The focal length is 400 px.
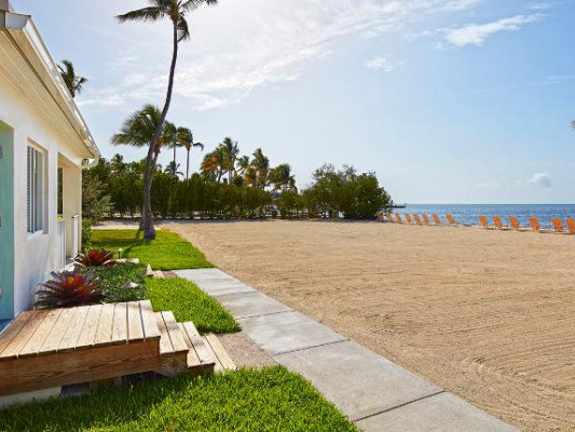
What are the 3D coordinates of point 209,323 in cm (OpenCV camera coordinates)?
(-91, 126, 469)

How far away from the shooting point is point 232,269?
9169 mm

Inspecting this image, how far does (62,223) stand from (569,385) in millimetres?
7951

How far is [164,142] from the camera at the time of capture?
2466 centimetres

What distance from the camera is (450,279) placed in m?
8.09

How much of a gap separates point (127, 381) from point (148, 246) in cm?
1007

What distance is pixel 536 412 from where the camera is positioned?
2947 mm

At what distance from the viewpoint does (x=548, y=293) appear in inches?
271

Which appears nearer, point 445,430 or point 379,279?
point 445,430

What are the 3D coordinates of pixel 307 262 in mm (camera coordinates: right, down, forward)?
(526, 1199, 10173)

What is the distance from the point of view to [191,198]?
30191 millimetres

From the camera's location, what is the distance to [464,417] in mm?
2800

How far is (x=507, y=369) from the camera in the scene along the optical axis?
12.1 feet

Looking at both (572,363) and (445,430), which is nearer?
(445,430)

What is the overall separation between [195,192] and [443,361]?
27908 mm

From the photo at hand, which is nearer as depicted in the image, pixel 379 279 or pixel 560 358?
pixel 560 358

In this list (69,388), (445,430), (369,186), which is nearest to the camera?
(445,430)

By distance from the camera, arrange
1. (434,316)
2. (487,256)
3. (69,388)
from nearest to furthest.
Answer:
(69,388) < (434,316) < (487,256)

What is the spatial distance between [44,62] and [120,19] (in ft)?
47.5

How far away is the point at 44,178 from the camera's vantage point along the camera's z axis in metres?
5.89

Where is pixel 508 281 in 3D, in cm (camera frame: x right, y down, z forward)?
(443, 131, 791)

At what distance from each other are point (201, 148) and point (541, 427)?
151 ft

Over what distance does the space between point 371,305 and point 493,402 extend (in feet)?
9.75
